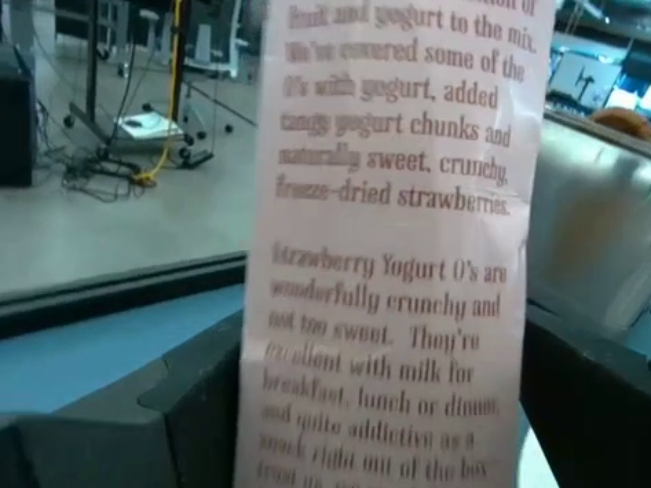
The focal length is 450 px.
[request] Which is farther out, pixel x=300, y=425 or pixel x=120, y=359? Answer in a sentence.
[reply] I think pixel x=120, y=359.
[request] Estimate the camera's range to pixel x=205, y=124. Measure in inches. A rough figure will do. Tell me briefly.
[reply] Roughly 134 in from the viewpoint.
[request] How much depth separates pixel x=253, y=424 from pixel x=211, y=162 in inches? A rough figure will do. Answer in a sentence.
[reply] That's about 110 in.
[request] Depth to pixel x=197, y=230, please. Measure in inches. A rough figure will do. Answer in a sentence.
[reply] It's roughly 82 in from the lens.
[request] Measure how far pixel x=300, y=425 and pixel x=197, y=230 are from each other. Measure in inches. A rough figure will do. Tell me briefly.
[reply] Looks like 82 in.
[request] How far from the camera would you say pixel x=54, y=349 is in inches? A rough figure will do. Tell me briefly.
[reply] Somewhere near 11 in.
